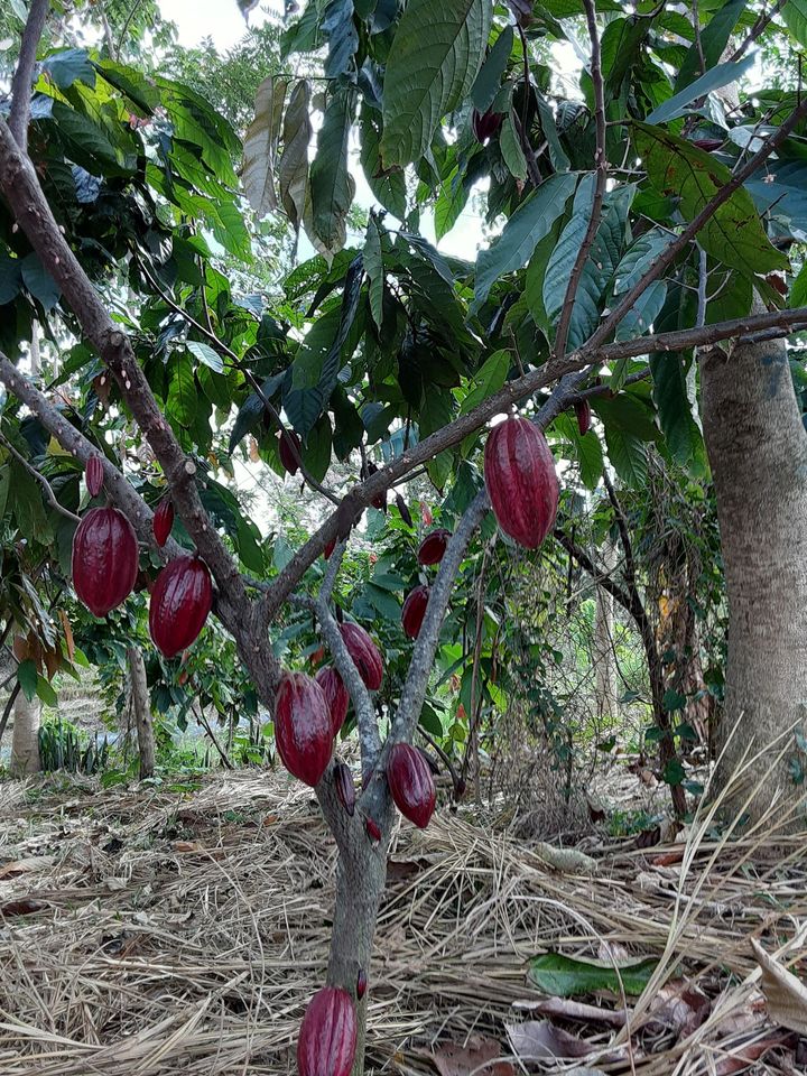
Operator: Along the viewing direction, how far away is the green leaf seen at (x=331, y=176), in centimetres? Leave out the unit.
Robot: 142.8
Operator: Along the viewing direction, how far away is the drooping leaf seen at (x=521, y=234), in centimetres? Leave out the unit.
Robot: 121.9
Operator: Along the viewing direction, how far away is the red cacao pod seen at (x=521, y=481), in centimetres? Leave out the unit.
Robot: 121.2
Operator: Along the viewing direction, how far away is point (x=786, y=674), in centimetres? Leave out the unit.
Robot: 192.6
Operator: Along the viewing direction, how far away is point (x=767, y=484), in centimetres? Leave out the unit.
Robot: 197.5
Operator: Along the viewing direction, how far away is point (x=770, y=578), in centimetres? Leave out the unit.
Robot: 196.5
